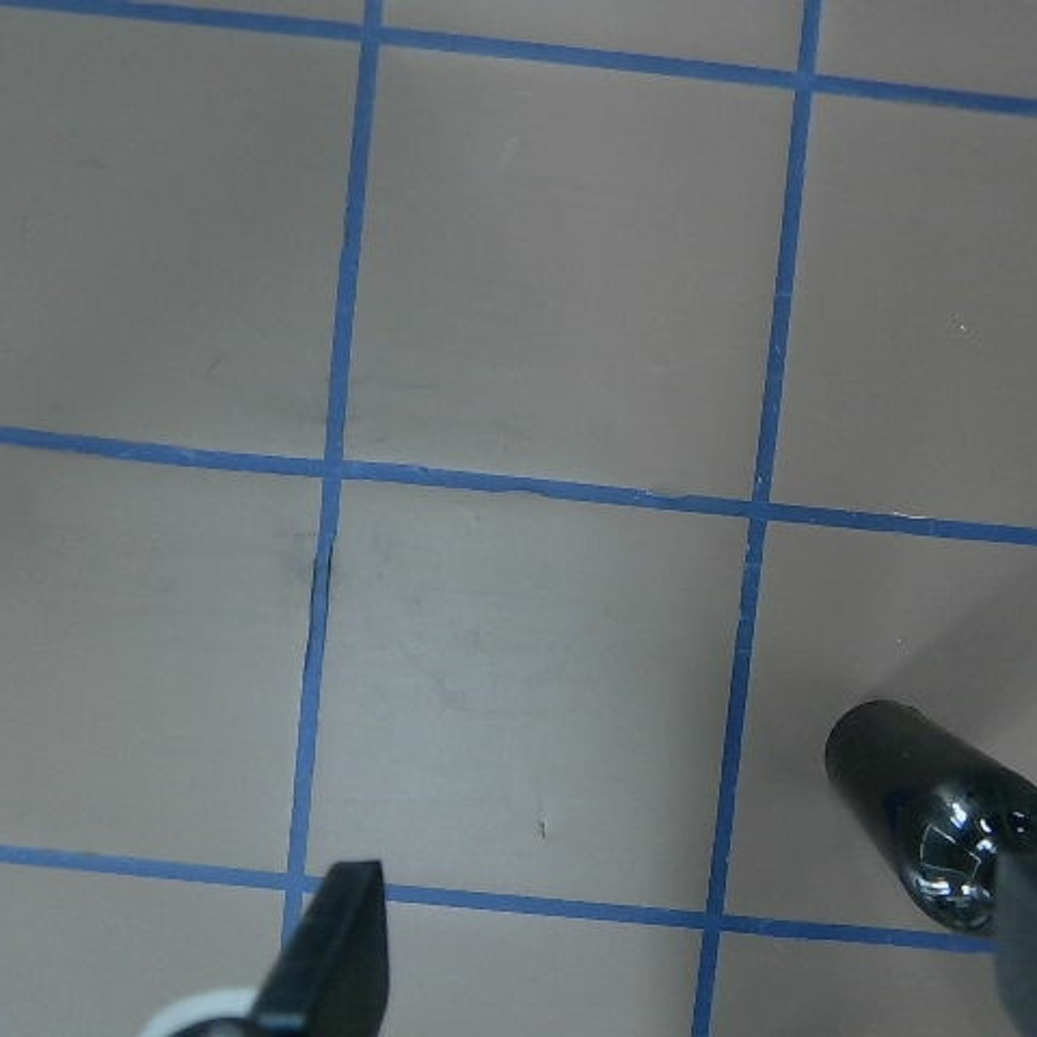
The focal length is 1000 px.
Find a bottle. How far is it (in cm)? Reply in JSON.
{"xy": [936, 802], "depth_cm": 41.9}
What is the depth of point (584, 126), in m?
0.550
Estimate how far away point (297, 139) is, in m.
0.548
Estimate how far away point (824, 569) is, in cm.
56.5
